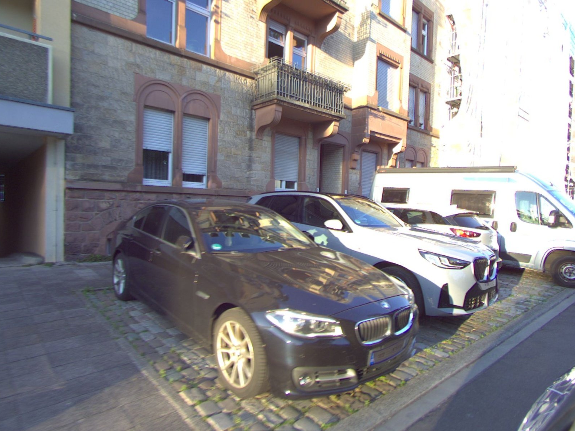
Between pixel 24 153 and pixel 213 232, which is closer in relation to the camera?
pixel 213 232

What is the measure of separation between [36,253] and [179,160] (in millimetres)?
3708

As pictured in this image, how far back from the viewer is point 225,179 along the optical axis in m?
9.74

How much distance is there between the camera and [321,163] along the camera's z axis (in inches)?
559

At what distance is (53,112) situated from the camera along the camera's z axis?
6247mm

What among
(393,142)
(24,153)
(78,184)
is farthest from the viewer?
(393,142)

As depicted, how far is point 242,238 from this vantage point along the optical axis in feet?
16.1

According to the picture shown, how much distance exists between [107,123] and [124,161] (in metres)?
0.85

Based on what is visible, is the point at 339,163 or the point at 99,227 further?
the point at 339,163

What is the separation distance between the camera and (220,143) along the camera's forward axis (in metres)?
9.58

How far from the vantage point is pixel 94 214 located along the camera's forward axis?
24.4 feet

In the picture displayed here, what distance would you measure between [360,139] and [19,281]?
35.8ft

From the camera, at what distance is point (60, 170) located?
7.07 metres

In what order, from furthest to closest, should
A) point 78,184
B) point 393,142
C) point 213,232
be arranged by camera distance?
1. point 393,142
2. point 78,184
3. point 213,232

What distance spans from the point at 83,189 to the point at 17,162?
6.10m

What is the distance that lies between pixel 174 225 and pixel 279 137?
25.1 feet

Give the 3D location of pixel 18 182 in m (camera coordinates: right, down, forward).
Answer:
(-8.43, -0.98, 10.84)

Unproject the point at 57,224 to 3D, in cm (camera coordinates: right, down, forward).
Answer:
(-468, 18, 706)

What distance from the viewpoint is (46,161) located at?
685cm

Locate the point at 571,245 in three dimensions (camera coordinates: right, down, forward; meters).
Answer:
(5.85, 0.60, 7.63)

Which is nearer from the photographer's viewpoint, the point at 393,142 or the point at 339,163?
the point at 339,163

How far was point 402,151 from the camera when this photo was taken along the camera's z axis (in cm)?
1585

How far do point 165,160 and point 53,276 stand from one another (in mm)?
4332
